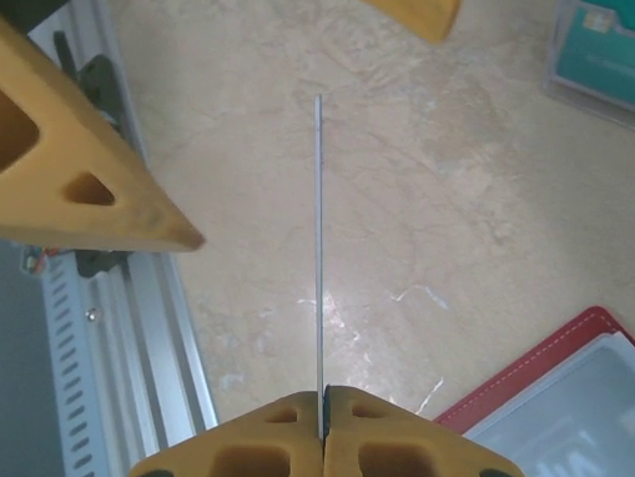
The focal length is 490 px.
<question>As seen in the photo, which lies farther from the camera: point <409, 352> or point <233, 44>?</question>
<answer>point <233, 44></answer>
<question>As seen in the photo, which lies farther from the camera: point <23, 346> or point <30, 170>?</question>
<answer>point <23, 346></answer>
<question>As seen in the photo, which lies farther from the camera: point <293, 476> or point <444, 304>?</question>
<answer>point <444, 304></answer>
<question>How far away from the viewer does point <13, 467> sit in meters? A rough figure will do.</question>
<answer>0.36</answer>
